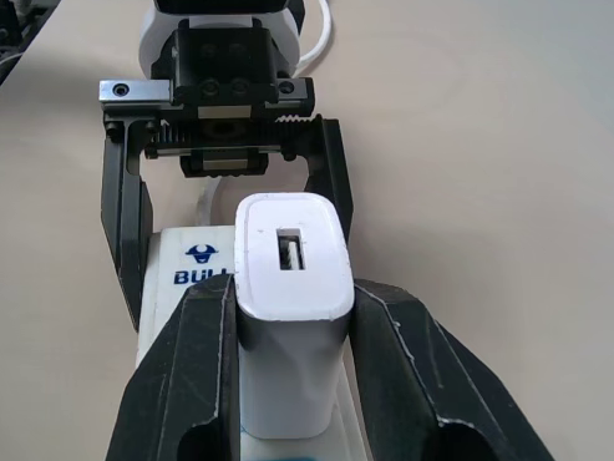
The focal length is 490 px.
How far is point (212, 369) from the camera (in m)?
0.066
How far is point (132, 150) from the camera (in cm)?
17.0
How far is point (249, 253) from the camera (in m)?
0.099
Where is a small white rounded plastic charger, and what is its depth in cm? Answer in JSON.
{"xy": [290, 305], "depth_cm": 8.9}
